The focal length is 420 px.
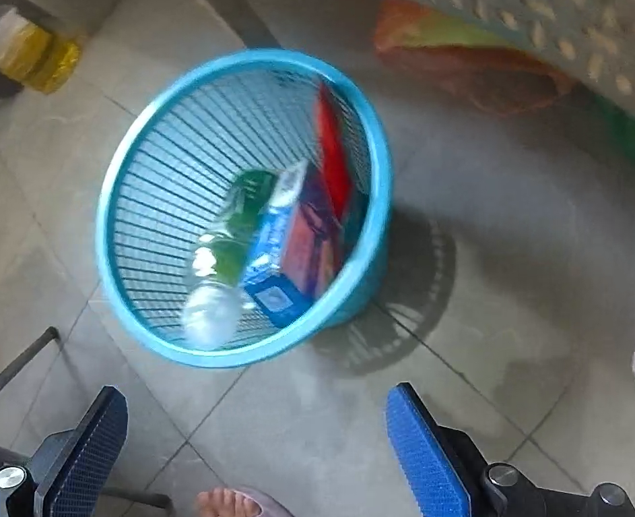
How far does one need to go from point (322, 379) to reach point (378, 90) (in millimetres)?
388

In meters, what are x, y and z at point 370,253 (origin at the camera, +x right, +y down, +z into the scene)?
(0.039, -0.004, 0.301)

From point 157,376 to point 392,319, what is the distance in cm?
35.1

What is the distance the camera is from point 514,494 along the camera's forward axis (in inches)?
2.60

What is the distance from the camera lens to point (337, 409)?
0.473 meters

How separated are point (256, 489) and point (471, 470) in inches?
18.65

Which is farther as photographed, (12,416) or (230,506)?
(12,416)

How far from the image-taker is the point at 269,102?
0.391 meters

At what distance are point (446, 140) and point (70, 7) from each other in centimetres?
91.1

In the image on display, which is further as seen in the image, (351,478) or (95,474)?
(351,478)

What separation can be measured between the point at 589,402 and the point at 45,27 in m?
1.285

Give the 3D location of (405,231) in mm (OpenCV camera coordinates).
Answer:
(107, -33, 491)

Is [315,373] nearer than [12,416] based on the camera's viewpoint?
Yes

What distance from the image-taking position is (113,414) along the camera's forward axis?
0.306 feet

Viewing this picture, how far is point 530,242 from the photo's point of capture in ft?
1.428

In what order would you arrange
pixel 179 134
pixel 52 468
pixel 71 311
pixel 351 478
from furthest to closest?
pixel 71 311
pixel 351 478
pixel 179 134
pixel 52 468

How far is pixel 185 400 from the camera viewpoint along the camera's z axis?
539 mm

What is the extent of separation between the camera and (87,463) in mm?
77

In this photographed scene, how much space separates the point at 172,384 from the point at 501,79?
1.995 ft

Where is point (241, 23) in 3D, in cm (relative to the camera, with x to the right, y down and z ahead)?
(-8.8, -30.9, 47.1)

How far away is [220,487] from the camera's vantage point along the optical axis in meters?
0.457

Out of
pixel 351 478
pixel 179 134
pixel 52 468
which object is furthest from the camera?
pixel 351 478

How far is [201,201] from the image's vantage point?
17.08 inches
